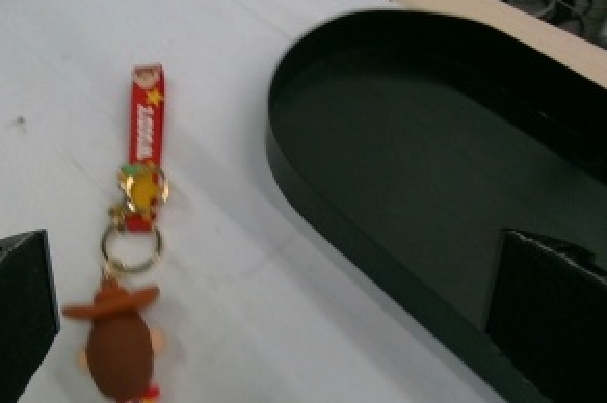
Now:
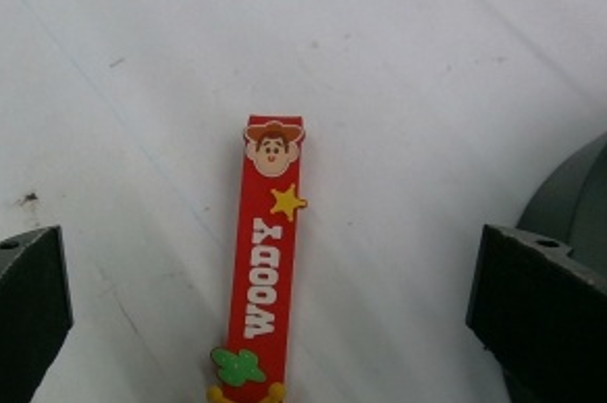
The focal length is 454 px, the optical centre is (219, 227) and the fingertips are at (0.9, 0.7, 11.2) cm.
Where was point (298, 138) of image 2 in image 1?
[159, 70]
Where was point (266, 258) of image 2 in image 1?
[145, 123]
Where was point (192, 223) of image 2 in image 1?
[108, 121]
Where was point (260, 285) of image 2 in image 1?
[144, 135]
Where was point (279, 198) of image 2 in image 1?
[150, 96]
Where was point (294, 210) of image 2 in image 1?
[159, 101]
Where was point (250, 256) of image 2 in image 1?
[138, 123]
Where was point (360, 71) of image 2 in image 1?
[194, 49]
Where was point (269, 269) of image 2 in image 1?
[148, 128]
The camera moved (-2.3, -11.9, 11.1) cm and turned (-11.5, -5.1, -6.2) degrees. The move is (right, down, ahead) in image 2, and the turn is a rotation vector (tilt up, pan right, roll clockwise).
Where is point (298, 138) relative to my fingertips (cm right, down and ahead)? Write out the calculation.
In image 1: (159, 70)
Lens distortion: small
Without the rotation = (159, 70) rotated by (11.5, 5.1, 6.2) degrees = (220, -44)
Shift in y = -44 - 138 = -182 px
Pixels from centre = -44 - 227 = -271 px
Depth = (focal length * move down - pixels from centre * move ahead) / shift = (454 * (-11.9) - (-271) * 11.1) / (-182) = (-5402.6 - (-3008.1)) / (-182) = -2394.5 / (-182) = 13.2 cm
Right of the camera = (x - centre x) * depth / focal length = (298 - 219) * 13.2 / 454 = 2.3 cm
Down from the camera = (y - centre y) * depth / focal length = (138 - 227) * 13.2 / 454 = -2.6 cm
Offset = (right, down, depth) - fingertips = (2.3, -2.6, 13.2) - (0.9, 0.7, 11.2) = (1.4, -3.3, 2.0) cm
If I closed now, would that point be between the fingertips? no
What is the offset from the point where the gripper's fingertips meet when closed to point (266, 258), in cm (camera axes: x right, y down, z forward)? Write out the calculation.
In image 1: (145, 123)
Lens distortion: small
Without the rotation = (145, 123) rotated by (11.5, 5.1, 6.2) degrees = (200, 17)
Shift in y = 17 - 258 = -241 px
Pixels from centre = 17 - 227 = -210 px
Depth = (focal length * move down - pixels from centre * move ahead) / shift = (454 * (-11.9) - (-210) * 11.1) / (-241) = (-5402.6 - (-2331)) / (-241) = -3071.6 / (-241) = 12.7 cm
Right of the camera = (x - centre x) * depth / focal length = (266 - 219) * 12.7 / 454 = 1.3 cm
Down from the camera = (y - centre y) * depth / focal length = (258 - 227) * 12.7 / 454 = 0.9 cm
Offset = (right, down, depth) - fingertips = (1.3, 0.9, 12.7) - (0.9, 0.7, 11.2) = (0.4, 0.2, 1.5) cm
If I closed now, would that point be between the fingertips? maybe
